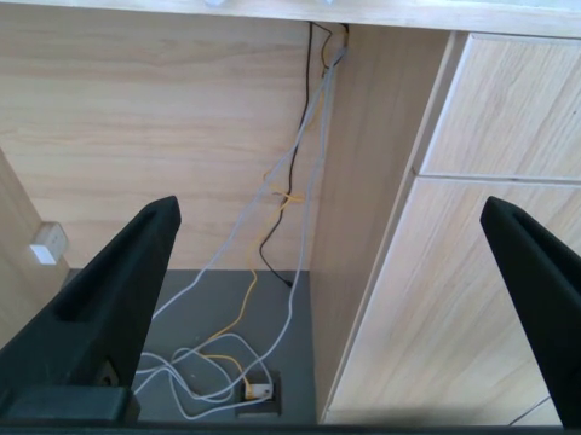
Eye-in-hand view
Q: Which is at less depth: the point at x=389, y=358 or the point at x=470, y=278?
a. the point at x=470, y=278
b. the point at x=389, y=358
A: a
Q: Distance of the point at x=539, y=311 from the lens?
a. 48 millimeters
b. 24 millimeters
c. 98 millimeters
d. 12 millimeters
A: c
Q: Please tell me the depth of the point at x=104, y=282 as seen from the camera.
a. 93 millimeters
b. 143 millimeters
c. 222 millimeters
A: a
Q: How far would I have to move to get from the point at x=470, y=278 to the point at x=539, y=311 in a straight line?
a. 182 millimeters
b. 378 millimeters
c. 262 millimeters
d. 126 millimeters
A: b
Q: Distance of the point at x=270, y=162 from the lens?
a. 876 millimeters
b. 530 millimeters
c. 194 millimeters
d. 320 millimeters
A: a
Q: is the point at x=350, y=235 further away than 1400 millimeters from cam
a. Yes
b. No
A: b
